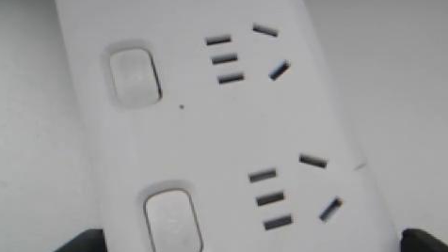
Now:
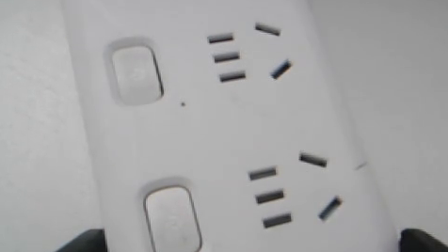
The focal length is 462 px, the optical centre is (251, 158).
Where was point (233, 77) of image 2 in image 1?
[232, 79]
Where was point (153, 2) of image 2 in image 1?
[152, 2]
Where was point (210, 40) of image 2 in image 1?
[207, 42]
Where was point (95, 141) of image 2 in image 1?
[94, 142]
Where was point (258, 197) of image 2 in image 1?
[258, 199]
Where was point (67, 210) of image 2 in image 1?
[65, 212]
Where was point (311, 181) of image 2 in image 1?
[312, 180]
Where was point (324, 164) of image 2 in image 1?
[323, 165]
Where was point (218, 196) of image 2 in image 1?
[220, 196]
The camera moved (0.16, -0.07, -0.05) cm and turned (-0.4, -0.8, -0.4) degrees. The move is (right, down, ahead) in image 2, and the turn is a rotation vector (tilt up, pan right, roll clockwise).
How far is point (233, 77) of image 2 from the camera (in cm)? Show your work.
Match in image 1: (232, 79)
Lens distortion: small
Without the rotation = (232, 79) rotated by (0.4, 0.8, 0.4) degrees = (239, 76)
Disparity in x = 239 − 233 = 6 px, too small to triangulate
Depth ≈ 11.3 cm
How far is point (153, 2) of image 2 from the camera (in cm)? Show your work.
Match in image 1: (152, 2)
Lens distortion: small
Without the rotation = (152, 2) rotated by (0.4, 0.8, 0.4) degrees = (160, -2)
Disparity in x = 160 − 153 = 7 px, too small to triangulate
Depth ≈ 11.8 cm
